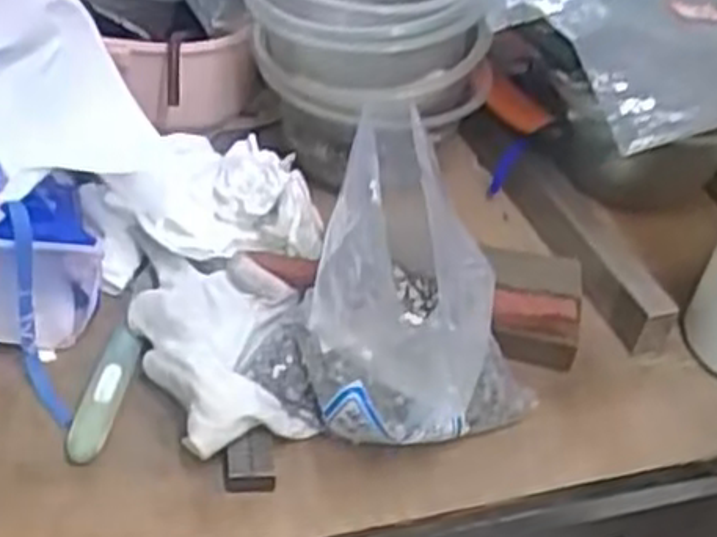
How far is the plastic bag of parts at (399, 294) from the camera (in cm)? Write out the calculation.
Opposite edges: (366, 109), (469, 435)
Physical span ≈ 13.3 cm
Span in the image = √((469 - 366)² + (435 - 109)²) = 342 px
Focal length ≈ 1040 px
Depth = focal length × physical span / span in the image = 1040 × 13.3 / 342 = 40.4 cm
